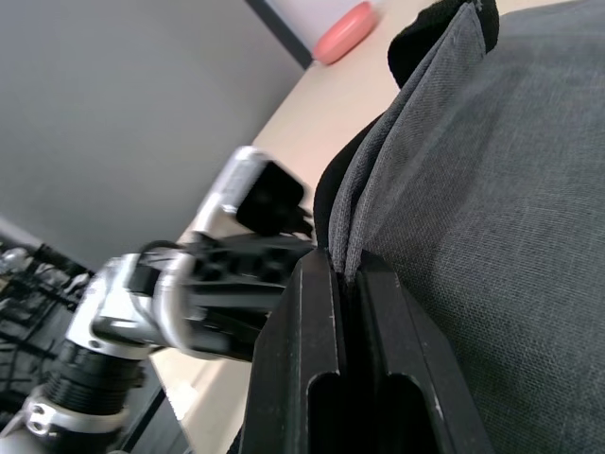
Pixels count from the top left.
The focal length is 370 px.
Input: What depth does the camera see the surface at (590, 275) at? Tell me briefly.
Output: In camera coordinates, the surface at (590, 275) has a depth of 3.5 inches.
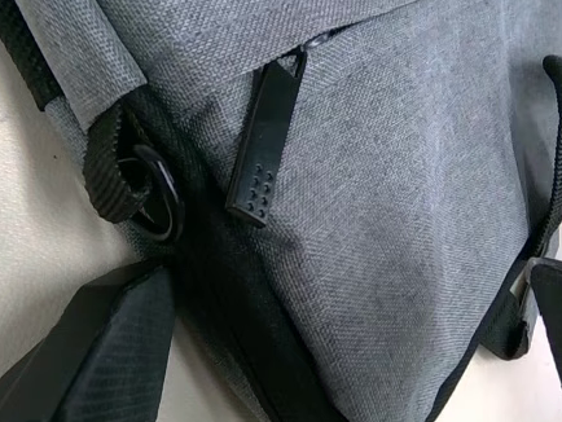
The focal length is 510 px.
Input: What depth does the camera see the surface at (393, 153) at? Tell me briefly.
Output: In camera coordinates, the surface at (393, 153) has a depth of 4.3 inches.
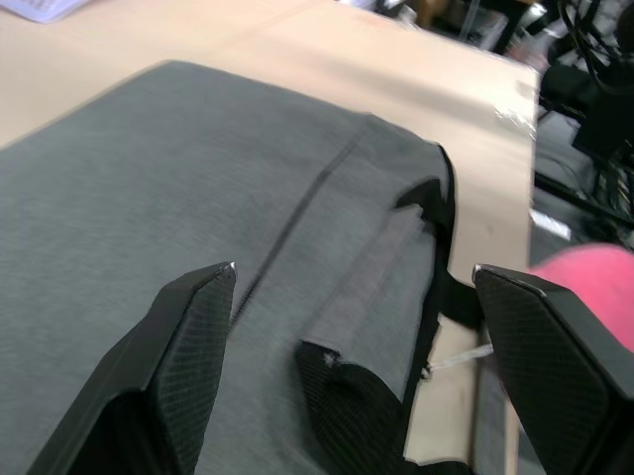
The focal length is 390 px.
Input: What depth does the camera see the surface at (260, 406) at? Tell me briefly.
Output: In camera coordinates, the surface at (260, 406) has a depth of 6.6 inches.
